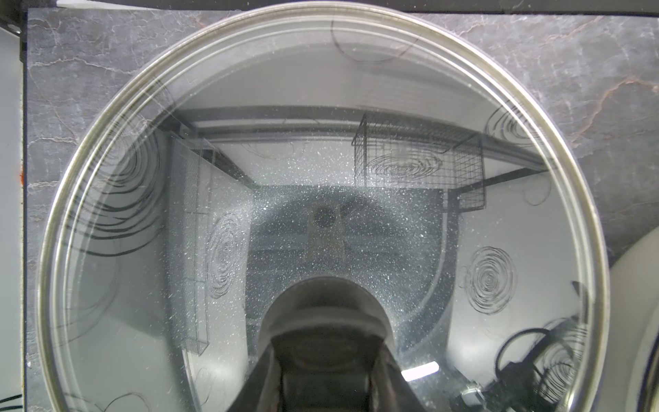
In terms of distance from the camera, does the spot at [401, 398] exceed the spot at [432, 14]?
No.

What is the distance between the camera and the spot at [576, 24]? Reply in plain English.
The distance between the lens and the spot at [576, 24] is 212 millimetres.

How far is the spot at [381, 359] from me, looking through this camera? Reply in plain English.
The estimated depth of the spot at [381, 359] from the camera is 76 millimetres.

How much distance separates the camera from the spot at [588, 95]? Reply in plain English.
The z-distance from the camera to the spot at [588, 95] is 212 millimetres.

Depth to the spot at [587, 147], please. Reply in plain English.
The camera is separated from the spot at [587, 147] by 213 millimetres.

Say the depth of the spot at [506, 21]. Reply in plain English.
The camera sees the spot at [506, 21] at a depth of 213 millimetres.

